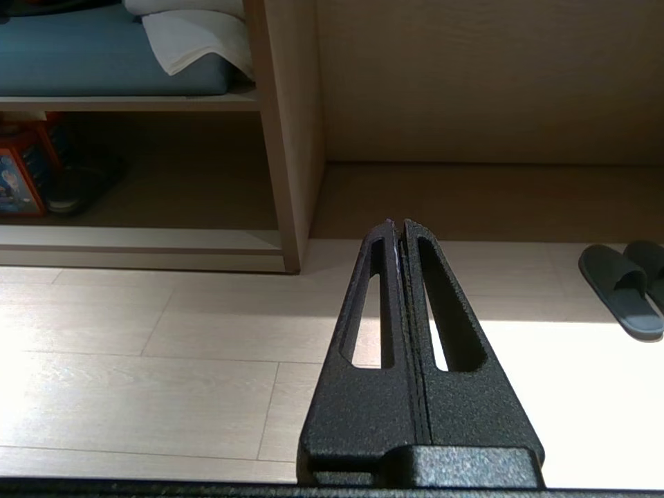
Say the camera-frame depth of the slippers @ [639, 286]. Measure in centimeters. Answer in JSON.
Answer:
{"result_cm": 94.7}
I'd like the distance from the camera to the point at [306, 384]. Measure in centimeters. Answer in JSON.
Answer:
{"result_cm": 86.0}
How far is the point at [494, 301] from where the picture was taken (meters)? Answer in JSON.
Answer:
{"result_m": 0.982}
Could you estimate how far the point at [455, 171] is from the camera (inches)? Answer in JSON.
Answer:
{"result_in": 54.3}
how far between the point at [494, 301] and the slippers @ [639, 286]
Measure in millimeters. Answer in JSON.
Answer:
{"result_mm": 319}
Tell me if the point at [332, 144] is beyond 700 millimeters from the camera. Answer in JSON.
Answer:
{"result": true}
